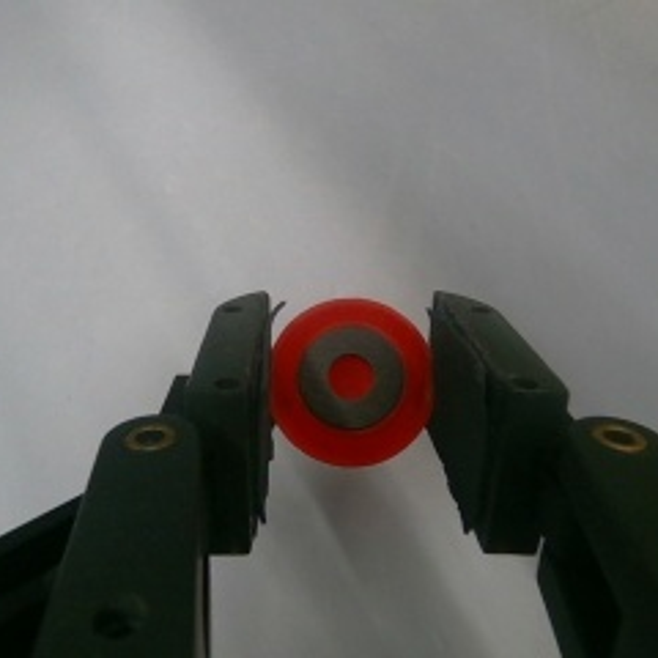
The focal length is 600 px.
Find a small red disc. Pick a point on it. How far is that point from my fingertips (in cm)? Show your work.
Where the fingertips would meet: pixel (350, 363), depth ~ 11.2 cm
Small red disc: pixel (349, 409), depth ~ 9.2 cm
Ahead = object depth - fingertip depth = 9.2 - 11.2 = -2.0 cm
Right of the fingertips ~ -0.2 cm
Down from the fingertips ~ 0.6 cm
Distance = sqrt(ahead**2 + right**2 + down**2) = sqrt((-2.0)**2 + (-0.2)**2 + 0.6**2) = 2.1 cm
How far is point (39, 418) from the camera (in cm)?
13.7
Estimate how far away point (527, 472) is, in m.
0.073
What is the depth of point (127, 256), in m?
0.155
